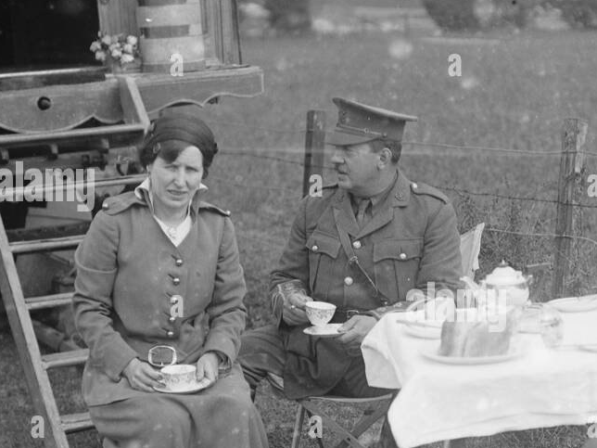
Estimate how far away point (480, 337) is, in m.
4.535
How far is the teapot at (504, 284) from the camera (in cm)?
494.9
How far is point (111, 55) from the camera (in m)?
8.570
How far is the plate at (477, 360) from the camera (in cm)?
449.6
